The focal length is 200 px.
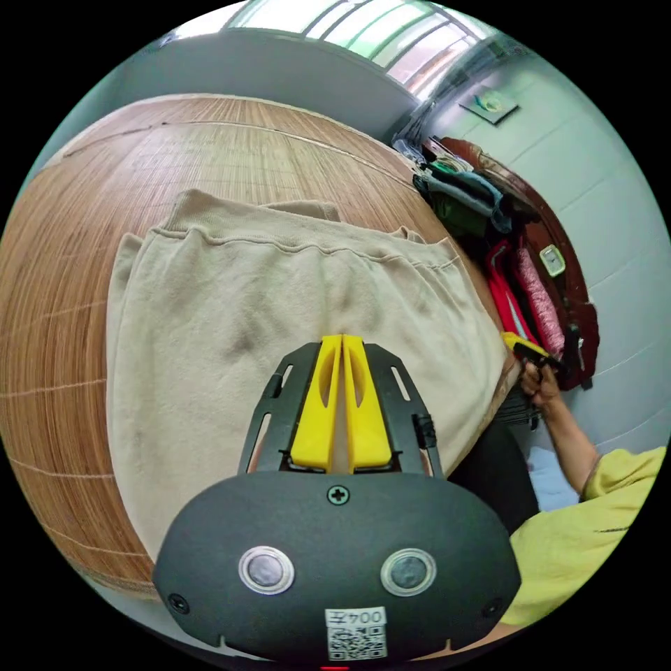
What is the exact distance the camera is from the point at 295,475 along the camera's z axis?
5.0 cm

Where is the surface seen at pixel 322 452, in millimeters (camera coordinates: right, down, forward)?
(-5, 39, 63)

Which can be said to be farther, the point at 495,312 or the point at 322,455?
the point at 495,312

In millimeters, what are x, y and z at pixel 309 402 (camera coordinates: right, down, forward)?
(-12, 25, 81)

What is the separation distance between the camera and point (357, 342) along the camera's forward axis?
120 mm

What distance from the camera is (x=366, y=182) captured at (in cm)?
40.5

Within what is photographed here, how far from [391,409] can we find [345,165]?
584 millimetres

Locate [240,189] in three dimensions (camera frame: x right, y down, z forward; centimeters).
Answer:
(-13.2, -20.6, 19.8)

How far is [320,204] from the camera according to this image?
22.8 centimetres

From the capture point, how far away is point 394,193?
0.471 meters

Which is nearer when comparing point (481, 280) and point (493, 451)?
point (493, 451)

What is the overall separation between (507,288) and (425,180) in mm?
593

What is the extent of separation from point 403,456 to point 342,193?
1.351ft

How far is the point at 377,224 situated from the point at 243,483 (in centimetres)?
40.2

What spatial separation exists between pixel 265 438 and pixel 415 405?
0.063 metres

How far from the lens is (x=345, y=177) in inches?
14.03

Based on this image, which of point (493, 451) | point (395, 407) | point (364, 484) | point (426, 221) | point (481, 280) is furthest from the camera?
point (481, 280)

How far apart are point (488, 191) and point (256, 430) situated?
1.030 meters

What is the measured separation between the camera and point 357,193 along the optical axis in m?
0.345

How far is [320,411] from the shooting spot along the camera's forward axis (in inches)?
3.07

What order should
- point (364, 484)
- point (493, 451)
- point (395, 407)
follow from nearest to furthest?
point (364, 484) < point (395, 407) < point (493, 451)

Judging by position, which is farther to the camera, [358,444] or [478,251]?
[478,251]

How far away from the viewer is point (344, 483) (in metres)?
0.049
